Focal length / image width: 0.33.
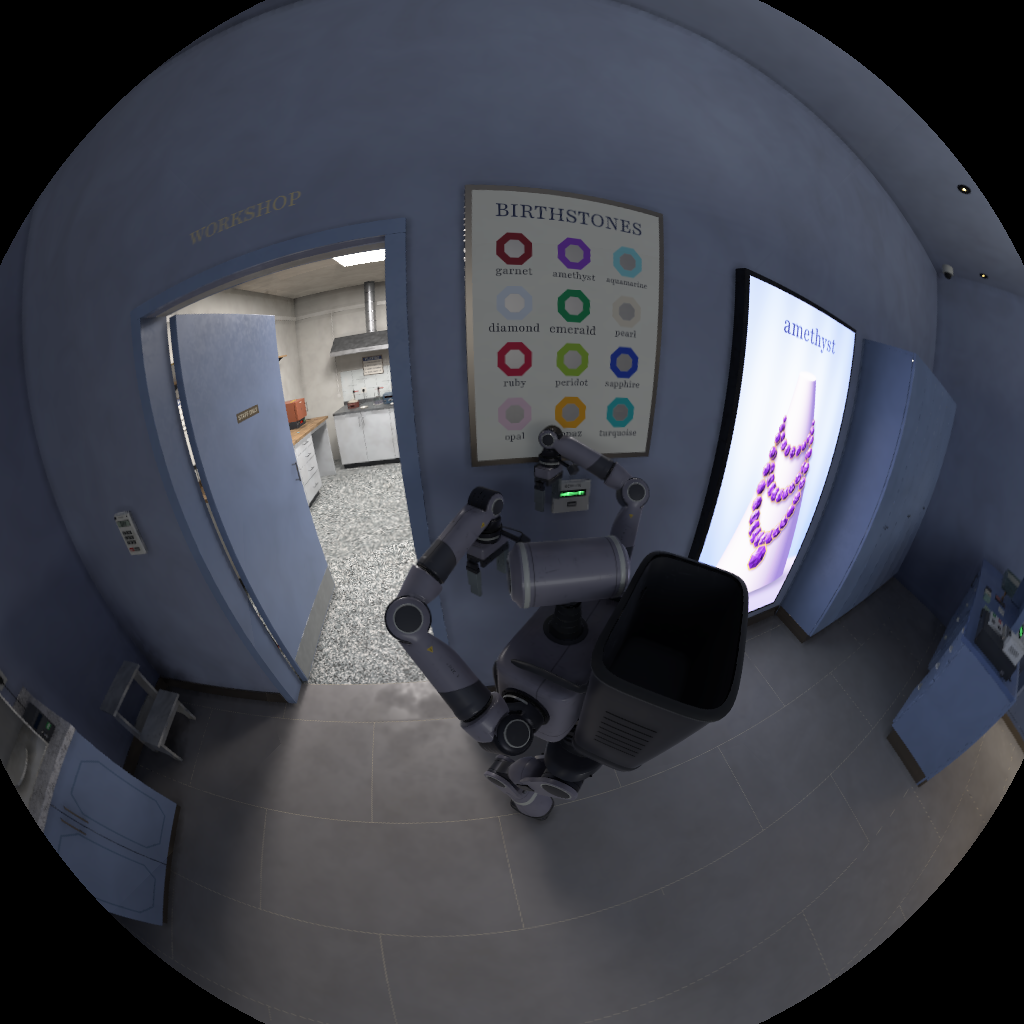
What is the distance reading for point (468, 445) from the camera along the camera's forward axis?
3.476 ft

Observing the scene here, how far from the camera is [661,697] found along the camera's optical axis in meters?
0.402

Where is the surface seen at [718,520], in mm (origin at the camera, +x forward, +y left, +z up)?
(1358, -935, -38)

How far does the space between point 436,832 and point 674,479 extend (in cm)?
187.5

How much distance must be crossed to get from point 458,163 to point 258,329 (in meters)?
1.471

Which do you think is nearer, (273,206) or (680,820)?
(273,206)

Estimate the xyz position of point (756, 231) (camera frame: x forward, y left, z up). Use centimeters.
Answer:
(79.0, -98.5, 113.0)

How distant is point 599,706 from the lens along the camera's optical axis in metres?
0.499

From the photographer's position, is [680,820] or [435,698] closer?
[680,820]

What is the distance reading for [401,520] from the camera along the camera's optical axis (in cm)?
346.4

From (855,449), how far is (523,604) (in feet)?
7.544

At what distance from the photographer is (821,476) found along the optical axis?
1.408 meters

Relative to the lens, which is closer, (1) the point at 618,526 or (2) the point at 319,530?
(1) the point at 618,526

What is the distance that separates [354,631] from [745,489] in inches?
98.24

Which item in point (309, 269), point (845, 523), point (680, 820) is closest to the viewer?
point (680, 820)

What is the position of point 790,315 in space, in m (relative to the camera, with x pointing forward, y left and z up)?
(0.929, -1.168, 0.824)

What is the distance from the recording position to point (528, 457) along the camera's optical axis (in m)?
1.096

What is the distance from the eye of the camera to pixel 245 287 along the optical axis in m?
2.427

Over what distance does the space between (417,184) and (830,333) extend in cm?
185.9

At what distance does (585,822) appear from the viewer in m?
1.079

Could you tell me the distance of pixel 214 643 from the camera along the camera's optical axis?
125.3 centimetres

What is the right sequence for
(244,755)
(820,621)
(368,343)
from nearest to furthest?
(244,755), (820,621), (368,343)

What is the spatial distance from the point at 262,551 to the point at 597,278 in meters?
1.932
